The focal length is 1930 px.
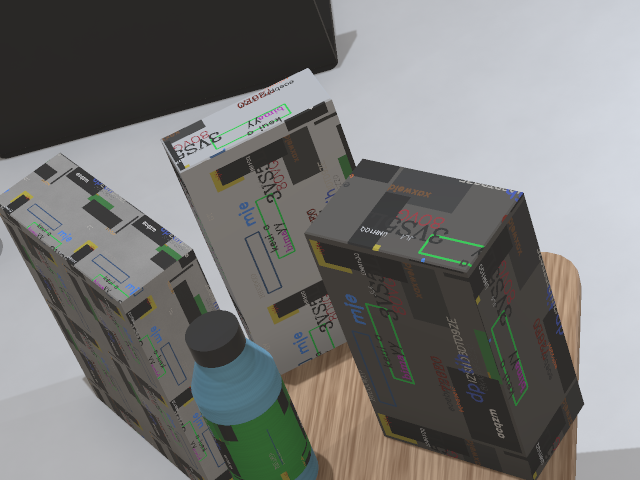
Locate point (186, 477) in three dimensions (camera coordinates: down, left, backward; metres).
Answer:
(0.172, 0.097, -1.399)

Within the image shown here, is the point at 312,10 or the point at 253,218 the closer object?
the point at 253,218

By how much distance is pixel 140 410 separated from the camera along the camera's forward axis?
138.7 cm

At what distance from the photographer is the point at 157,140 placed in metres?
1.705

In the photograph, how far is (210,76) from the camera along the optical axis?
169.6 centimetres

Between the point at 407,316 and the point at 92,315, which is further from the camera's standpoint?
the point at 92,315

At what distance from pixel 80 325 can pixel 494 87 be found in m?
0.448

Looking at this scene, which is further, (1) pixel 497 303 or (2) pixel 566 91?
(2) pixel 566 91

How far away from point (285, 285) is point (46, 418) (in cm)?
42.5

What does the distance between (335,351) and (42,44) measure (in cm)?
59.2

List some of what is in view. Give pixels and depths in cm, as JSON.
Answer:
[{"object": "box", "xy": [267, 208], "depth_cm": 108.5}]

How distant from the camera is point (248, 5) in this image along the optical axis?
1639 millimetres

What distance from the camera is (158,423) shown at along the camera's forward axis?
1.365 meters

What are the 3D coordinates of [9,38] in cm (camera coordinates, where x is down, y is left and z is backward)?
(-17.1, 26.4, -163.8)

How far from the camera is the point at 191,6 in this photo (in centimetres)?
163.3

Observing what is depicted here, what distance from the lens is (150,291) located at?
1244 millimetres

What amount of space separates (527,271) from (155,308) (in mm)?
339

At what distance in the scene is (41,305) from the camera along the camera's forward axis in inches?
62.42
